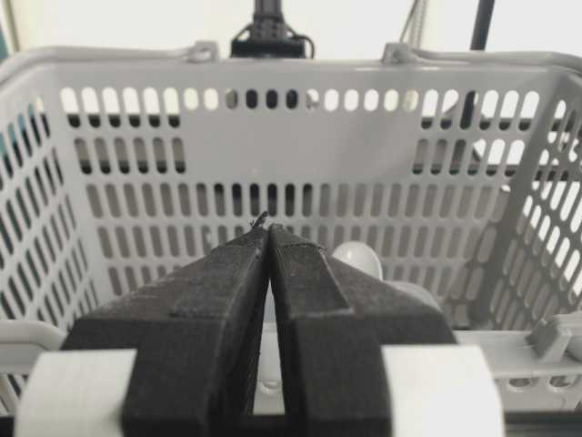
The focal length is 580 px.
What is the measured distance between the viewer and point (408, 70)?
16.65 inches

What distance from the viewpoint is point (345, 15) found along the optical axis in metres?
1.014

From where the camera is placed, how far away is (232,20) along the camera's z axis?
1.029m

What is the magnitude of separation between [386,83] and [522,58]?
0.101m

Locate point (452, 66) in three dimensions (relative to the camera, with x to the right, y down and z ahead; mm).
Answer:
(127, -109, 425)

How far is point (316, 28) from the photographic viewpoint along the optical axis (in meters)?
1.022

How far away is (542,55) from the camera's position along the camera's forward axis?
42.3 cm

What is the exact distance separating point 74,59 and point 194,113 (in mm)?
94

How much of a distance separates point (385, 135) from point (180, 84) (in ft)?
0.548

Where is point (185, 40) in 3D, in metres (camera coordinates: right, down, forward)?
(-0.172, -0.314, 1.045)

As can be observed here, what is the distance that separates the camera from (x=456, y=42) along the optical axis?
3.423 ft

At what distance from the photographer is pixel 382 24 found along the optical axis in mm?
1021

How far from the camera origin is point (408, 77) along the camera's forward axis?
428 millimetres

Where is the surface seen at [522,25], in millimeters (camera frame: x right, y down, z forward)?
(441, -343, 1049)

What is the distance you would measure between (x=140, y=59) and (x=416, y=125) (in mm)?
219

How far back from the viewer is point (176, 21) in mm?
1028
